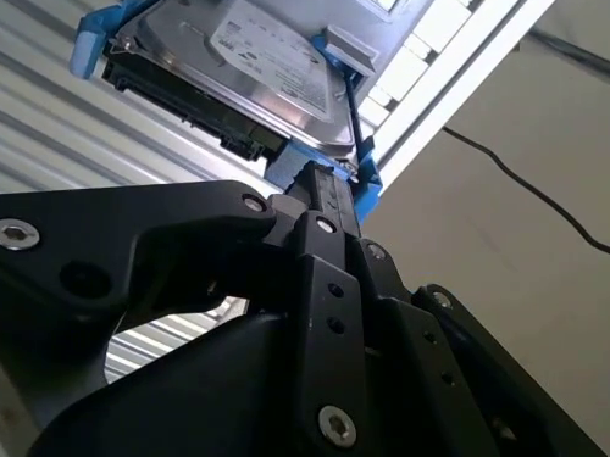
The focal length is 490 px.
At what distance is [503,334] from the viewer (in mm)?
1640

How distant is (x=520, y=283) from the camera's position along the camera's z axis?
1.503m

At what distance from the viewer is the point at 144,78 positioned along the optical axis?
16.4 centimetres

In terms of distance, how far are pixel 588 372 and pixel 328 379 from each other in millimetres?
2050

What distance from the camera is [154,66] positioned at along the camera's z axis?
16.1cm

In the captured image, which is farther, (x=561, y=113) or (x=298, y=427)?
(x=561, y=113)

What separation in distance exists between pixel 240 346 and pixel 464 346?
5.2 centimetres

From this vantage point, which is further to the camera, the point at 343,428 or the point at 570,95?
the point at 570,95

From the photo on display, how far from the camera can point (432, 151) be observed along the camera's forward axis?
48.71 inches

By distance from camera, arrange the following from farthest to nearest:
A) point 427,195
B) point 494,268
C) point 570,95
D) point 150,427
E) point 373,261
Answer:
point 494,268, point 427,195, point 570,95, point 373,261, point 150,427

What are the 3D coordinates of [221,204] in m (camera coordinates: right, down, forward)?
(-0.018, -0.005, 0.105)

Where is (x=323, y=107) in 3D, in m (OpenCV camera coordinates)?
(0.008, -0.052, 0.206)

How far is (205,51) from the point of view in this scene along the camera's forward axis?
0.592 ft

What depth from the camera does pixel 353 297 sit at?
9.7cm

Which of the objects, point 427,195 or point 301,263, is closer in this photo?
point 301,263

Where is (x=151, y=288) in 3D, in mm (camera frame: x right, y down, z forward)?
(-30, 12, 96)

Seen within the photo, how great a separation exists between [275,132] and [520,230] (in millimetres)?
1365

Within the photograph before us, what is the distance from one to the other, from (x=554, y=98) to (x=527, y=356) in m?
0.968

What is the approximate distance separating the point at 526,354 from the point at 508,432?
5.958ft

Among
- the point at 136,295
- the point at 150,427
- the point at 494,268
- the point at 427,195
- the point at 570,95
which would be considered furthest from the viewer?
the point at 494,268

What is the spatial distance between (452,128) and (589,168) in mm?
400

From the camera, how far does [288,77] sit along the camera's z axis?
0.208 metres

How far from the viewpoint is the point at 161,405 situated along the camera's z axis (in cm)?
6.6
